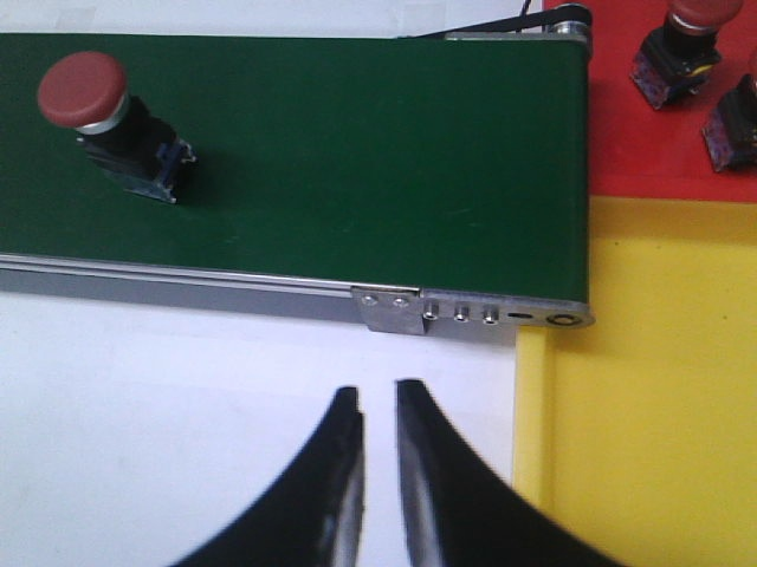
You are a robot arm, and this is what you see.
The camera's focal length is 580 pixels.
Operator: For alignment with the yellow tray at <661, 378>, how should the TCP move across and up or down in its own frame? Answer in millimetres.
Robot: Right 147 millimetres; down 91 millimetres
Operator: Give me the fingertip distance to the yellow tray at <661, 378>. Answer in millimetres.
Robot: 245 millimetres
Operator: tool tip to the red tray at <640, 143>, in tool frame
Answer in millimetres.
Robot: Right 160 millimetres; up 17 millimetres; forward 271 millimetres
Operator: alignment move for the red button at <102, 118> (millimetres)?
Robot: Left 116 millimetres; up 44 millimetres
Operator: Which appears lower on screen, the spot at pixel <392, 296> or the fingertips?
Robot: The fingertips
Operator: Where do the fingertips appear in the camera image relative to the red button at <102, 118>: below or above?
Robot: Below
